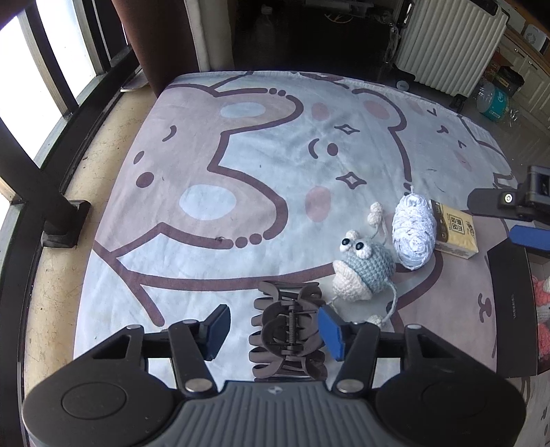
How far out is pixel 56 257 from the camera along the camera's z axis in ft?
0.947

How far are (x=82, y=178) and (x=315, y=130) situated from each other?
0.402m

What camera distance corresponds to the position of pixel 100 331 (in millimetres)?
211

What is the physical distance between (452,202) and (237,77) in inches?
15.56

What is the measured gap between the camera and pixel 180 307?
0.735ft

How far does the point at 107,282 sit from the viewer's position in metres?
0.232

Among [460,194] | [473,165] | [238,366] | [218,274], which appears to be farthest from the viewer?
[473,165]

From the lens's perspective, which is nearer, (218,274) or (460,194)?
(218,274)

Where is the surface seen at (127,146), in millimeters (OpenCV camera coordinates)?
(-263, -186, 380)

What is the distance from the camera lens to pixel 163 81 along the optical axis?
370mm

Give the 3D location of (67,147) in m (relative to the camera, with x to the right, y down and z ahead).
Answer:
(-0.303, -0.151, 0.262)

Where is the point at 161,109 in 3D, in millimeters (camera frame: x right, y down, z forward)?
(-184, -231, 345)

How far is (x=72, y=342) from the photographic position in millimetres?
242

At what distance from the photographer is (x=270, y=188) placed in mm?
277

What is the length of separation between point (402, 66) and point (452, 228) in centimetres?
75.2

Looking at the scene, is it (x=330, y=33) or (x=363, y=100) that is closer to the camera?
(x=363, y=100)

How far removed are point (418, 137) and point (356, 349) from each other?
15.75 inches

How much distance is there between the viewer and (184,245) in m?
0.249

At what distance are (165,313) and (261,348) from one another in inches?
3.87

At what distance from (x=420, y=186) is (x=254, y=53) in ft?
2.139

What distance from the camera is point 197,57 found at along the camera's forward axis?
0.343 m

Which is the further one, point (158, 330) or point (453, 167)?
point (453, 167)

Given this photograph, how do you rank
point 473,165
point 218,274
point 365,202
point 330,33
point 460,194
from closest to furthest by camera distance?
point 218,274 < point 365,202 < point 460,194 < point 473,165 < point 330,33
